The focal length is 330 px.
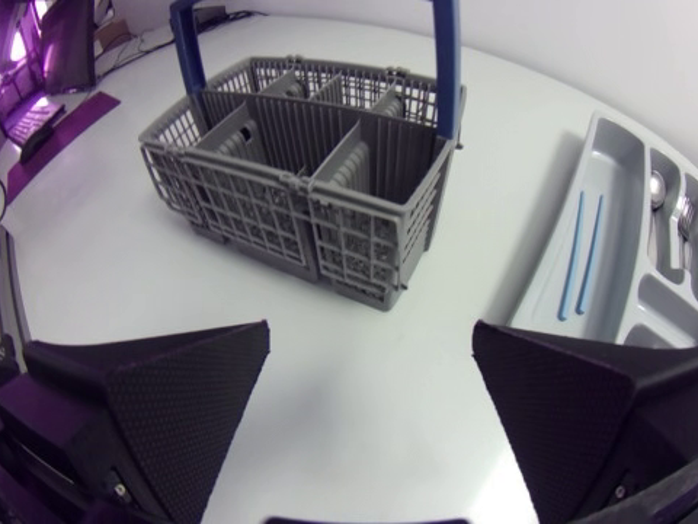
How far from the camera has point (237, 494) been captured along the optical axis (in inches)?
6.91

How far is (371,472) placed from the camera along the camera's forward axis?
184 millimetres

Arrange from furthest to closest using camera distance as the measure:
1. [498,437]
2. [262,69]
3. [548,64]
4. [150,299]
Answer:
[548,64], [262,69], [150,299], [498,437]

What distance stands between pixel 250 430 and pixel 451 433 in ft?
0.448

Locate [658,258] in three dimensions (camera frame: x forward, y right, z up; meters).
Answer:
(0.245, 0.338, -0.002)

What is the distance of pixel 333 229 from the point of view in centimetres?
18.4

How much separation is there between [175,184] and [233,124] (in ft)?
0.214

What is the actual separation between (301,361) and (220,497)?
121 millimetres

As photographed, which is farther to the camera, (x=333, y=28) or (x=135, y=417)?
(x=333, y=28)

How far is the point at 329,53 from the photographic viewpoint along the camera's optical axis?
0.548 m

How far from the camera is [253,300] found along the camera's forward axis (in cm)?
26.1

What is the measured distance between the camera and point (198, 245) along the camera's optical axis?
0.297m

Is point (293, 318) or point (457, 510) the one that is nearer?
point (457, 510)

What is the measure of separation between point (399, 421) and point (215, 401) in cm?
16.7

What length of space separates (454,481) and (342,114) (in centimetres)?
25.7

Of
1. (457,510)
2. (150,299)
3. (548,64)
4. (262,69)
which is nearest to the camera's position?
(457,510)

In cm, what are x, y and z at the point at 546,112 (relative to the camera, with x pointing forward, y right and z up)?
(40.8, 30.2, 23.0)

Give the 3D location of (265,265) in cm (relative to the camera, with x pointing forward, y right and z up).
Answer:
(28.1, -7.2, -0.4)

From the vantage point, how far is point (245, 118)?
239mm

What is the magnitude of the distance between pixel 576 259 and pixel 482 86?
34.3cm

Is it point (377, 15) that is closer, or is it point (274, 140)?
point (274, 140)

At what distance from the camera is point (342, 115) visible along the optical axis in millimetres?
209

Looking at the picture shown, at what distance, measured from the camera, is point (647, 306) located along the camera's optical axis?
0.681 ft
